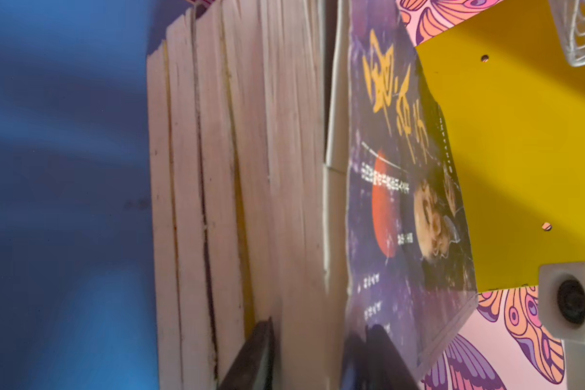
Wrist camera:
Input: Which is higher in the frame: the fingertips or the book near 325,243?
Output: the book near 325,243
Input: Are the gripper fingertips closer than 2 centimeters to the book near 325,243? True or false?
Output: false
